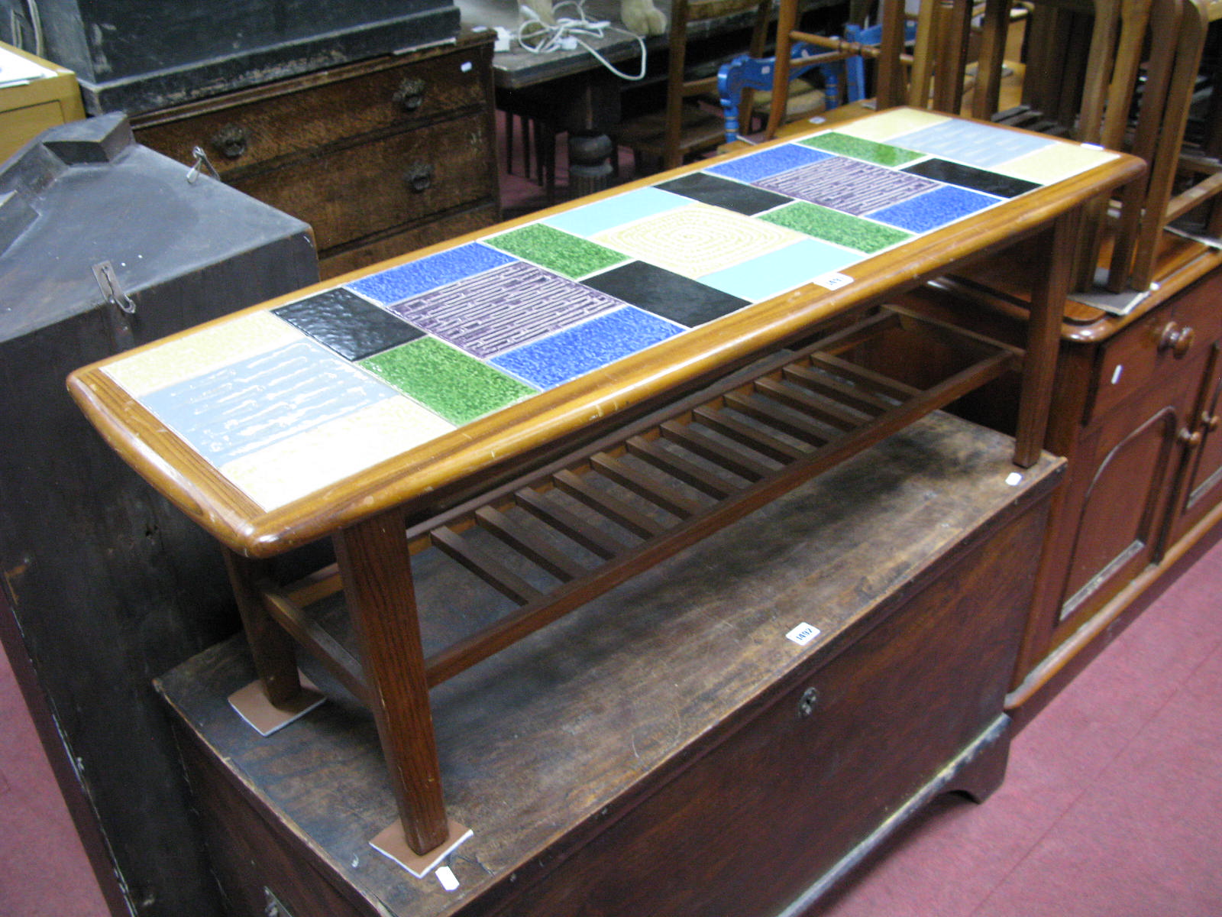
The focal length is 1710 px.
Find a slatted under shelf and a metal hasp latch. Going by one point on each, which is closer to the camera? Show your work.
Slatted under shelf: pixel (660, 484), depth ~ 199.7 cm
Metal hasp latch: pixel (117, 303), depth ~ 162.8 cm
Comparison: 162.8 < 199.7
Answer: metal hasp latch
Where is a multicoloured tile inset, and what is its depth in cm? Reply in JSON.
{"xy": [567, 293], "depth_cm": 166.5}
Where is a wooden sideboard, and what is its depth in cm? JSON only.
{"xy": [356, 150], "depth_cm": 312.2}
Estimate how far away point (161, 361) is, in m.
1.55
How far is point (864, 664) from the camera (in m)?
1.98
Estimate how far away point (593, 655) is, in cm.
184.8
